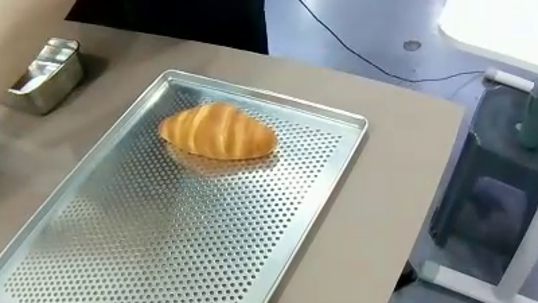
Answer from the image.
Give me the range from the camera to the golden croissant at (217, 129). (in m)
0.537 m

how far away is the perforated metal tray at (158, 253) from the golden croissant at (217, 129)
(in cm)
15.1 cm

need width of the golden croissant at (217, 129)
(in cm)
6.4 cm

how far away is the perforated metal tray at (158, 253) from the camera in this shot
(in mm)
505 mm

